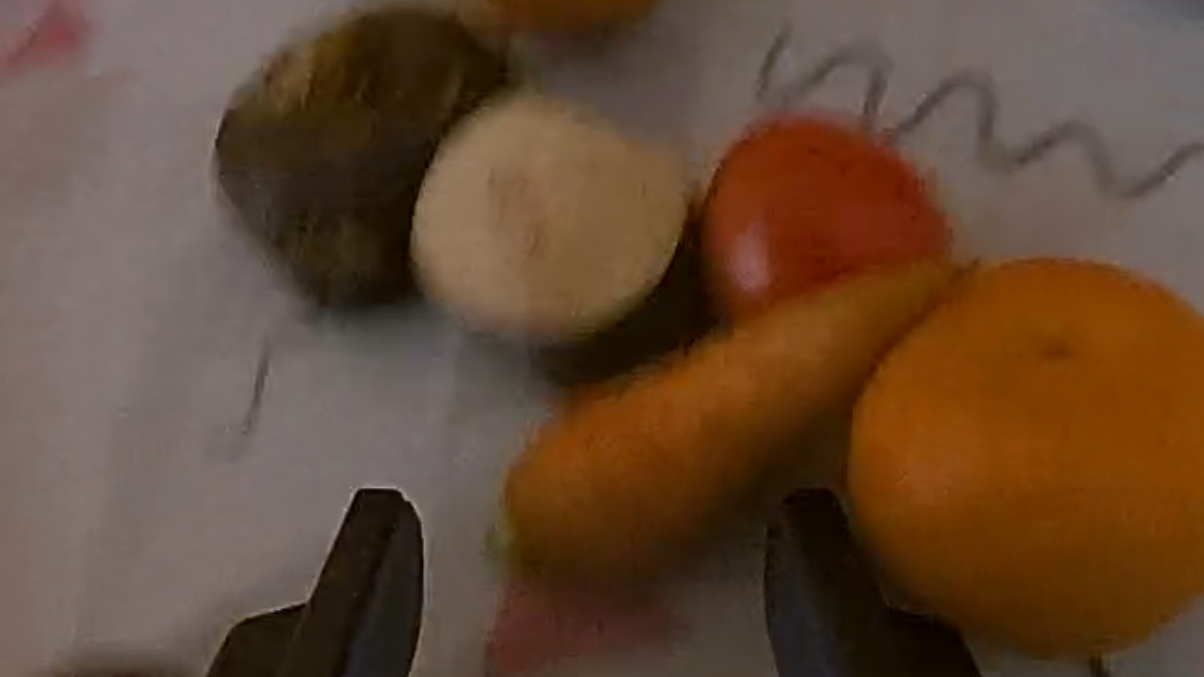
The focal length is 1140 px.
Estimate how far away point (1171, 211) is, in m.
0.128
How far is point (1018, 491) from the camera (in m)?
0.090
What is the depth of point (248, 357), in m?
0.161
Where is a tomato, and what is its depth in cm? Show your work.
Pixel: (805, 206)
Opposite edges: (701, 236), (916, 169)
Apparent size = sqrt((916 - 701)^2 + (236 - 169)^2) = 225 px
Physical size ≈ 2.5 cm
Distance from the camera = focal length * physical size / apparent size = 1140 * 2.5 / 225 = 12.7 cm
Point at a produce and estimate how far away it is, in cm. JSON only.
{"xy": [1053, 448], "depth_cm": 9.1}
